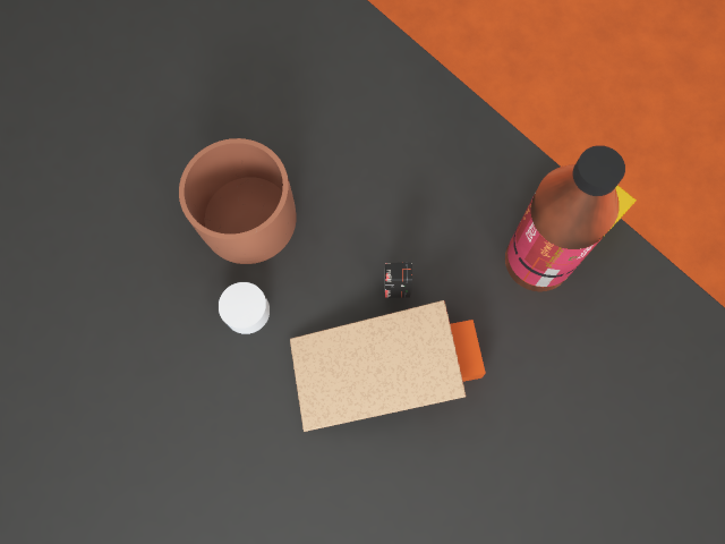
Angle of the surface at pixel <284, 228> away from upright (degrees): 1
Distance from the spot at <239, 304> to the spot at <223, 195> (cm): 11
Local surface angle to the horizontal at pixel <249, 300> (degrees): 0
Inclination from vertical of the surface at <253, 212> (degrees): 90
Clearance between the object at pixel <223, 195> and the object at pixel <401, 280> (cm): 9
